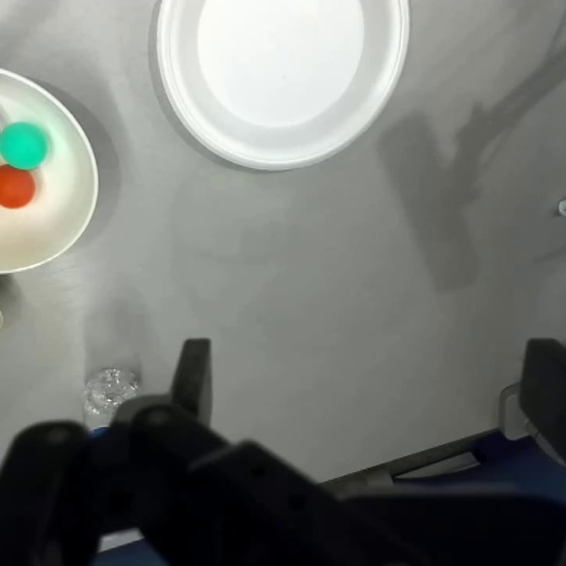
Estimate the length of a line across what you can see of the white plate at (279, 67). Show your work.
Real size: about 21.3 cm
Edges: (163, 84), (395, 84)
Size in the image = 395 - 163 = 232 px
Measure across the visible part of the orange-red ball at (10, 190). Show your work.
Real size: about 3.5 cm
Edges: (5, 207), (17, 168)
Size in the image = sqrt((17 - 5)^2 + (207 - 168)^2) = 41 px
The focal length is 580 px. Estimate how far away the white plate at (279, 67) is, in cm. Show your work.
Distance from the camera = focal length * real size / size in the image = 580 * 21.3 / 232 = 53.2 cm
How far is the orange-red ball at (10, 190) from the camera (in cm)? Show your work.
Distance from the camera = focal length * real size / size in the image = 580 * 3.5 / 41 = 49.5 cm
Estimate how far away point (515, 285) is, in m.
0.723
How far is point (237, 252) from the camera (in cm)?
62.1
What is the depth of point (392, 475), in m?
0.862
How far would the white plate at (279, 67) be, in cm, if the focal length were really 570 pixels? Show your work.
Distance from the camera = focal length * real size / size in the image = 570 * 21.3 / 232 = 52.3 cm
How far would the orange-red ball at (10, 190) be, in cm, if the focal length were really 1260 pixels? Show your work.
Distance from the camera = focal length * real size / size in the image = 1260 * 3.5 / 41 = 107.6 cm
